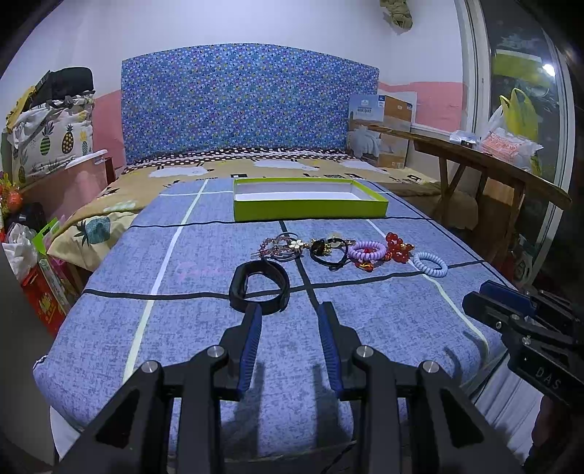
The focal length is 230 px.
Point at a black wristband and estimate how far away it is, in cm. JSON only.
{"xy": [270, 270], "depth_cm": 22.6}
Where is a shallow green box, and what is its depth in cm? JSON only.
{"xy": [280, 193], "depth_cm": 47.4}
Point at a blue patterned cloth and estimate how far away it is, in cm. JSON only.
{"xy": [215, 96], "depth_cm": 118.5}
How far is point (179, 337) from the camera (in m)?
0.155
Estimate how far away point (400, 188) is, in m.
0.843
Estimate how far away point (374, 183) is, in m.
0.622
